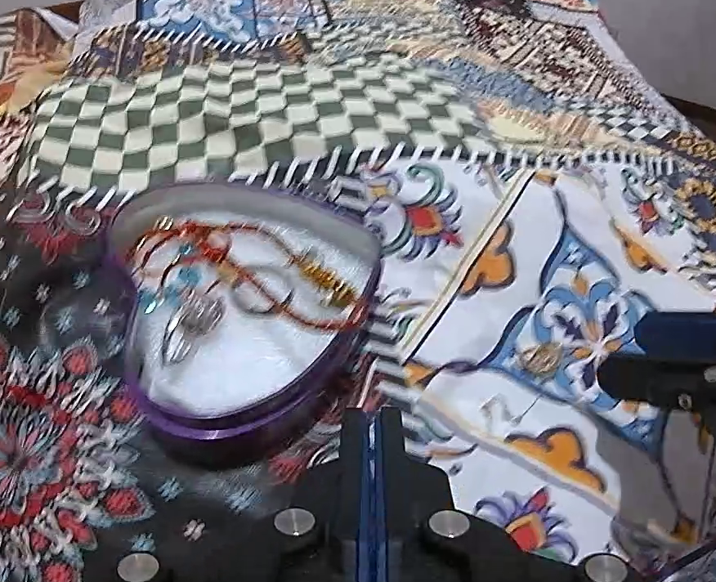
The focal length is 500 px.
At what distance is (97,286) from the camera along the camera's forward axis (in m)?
0.18

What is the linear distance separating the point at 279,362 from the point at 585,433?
12.1cm

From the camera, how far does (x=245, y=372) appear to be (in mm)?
148

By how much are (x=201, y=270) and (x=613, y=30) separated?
6.222 feet

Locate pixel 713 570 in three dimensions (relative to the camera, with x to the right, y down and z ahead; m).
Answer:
(0.137, 0.109, 0.135)

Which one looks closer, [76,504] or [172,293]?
[76,504]

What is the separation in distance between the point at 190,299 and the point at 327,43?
36.3 centimetres

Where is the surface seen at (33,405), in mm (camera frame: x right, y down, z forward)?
(-113, 39, 145)

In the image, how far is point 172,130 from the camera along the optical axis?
0.781 ft

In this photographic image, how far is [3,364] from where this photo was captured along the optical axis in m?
0.15

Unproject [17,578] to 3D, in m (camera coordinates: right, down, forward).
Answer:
(-0.108, 0.089, 0.111)

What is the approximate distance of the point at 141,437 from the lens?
150mm

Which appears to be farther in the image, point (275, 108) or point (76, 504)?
point (275, 108)

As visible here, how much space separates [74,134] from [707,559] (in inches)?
13.63

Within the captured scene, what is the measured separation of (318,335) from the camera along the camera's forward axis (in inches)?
6.07

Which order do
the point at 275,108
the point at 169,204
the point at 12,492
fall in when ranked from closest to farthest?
the point at 12,492 → the point at 169,204 → the point at 275,108

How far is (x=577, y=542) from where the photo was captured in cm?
14.6

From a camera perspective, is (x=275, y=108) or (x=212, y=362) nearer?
(x=212, y=362)

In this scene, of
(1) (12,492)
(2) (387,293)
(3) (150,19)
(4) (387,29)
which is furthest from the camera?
(4) (387,29)

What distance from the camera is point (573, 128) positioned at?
292 millimetres

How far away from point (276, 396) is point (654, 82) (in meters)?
2.16

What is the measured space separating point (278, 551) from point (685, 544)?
0.17 metres

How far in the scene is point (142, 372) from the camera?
13.6 cm
